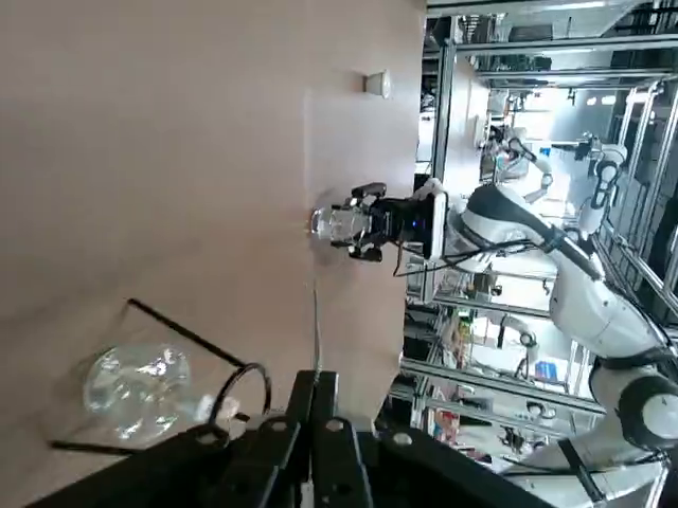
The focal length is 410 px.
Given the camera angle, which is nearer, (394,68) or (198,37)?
(198,37)

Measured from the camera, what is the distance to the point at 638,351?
0.679 metres

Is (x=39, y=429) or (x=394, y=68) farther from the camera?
(x=394, y=68)

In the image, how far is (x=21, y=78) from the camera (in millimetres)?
251

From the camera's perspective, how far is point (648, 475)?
674mm

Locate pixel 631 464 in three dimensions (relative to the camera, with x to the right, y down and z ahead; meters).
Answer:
(0.491, 0.345, 0.687)

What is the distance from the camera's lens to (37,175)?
26.7cm

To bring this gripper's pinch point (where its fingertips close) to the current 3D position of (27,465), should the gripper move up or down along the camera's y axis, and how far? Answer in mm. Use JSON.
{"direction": "down", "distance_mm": 93}

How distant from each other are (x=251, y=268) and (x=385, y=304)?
0.742 metres

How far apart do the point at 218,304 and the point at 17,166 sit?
24.7 cm

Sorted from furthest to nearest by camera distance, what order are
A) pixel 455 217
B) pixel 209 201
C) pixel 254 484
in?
pixel 455 217
pixel 209 201
pixel 254 484

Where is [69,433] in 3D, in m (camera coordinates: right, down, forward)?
(-0.208, 0.133, 0.312)

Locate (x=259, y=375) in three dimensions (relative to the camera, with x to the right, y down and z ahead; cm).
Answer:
(-11.3, 16.0, 57.0)

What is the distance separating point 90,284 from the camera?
0.313 meters

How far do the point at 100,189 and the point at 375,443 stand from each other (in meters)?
0.297

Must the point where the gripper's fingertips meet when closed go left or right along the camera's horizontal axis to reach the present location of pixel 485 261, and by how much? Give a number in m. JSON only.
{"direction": "right", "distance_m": 0.275}

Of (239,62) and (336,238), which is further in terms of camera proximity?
(336,238)

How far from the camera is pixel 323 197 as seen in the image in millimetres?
700

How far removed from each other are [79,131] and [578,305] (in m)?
0.727

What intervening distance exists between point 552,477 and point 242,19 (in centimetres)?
83.7

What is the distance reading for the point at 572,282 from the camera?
68.7cm

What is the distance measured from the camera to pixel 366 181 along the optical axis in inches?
35.25

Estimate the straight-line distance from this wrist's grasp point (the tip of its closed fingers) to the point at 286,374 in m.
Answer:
0.519

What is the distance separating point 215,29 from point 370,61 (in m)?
0.491

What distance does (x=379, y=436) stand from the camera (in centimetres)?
11.0

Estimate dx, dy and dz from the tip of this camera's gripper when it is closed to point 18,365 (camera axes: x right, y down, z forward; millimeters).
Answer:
(-206, 20, 115)

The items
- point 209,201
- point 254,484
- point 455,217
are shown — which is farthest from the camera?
point 455,217
